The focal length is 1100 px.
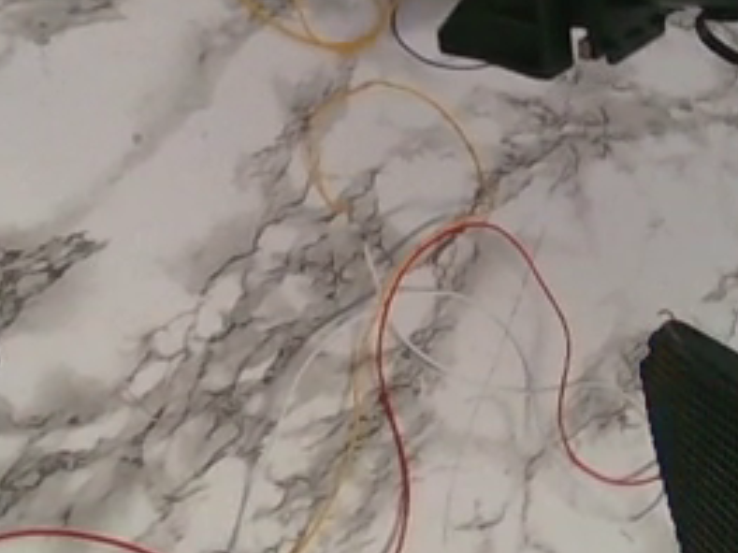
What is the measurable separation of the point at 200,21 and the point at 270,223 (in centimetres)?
11.2

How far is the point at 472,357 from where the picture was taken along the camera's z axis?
1.727 feet

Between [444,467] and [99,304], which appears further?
[444,467]

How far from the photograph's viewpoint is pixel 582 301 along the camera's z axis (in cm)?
57.6

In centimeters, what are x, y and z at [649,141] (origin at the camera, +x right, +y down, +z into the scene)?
(16.7, -8.1, 65.7)

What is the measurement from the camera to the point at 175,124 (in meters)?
0.50

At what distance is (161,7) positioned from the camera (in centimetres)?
52.2

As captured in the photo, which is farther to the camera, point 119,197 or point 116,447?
point 119,197

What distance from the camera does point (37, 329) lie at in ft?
1.40

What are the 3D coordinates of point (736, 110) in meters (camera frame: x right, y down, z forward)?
(0.238, -0.108, 0.714)

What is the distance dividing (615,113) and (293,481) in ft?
1.06

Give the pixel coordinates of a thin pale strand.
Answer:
(408, 346)

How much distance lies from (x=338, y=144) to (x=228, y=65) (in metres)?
0.07

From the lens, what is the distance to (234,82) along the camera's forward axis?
1.724 feet

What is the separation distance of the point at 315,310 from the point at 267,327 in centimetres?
2.7

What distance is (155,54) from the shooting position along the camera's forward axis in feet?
1.67

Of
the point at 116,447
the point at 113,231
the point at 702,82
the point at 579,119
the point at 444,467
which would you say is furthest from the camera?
the point at 702,82

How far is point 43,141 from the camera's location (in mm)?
462
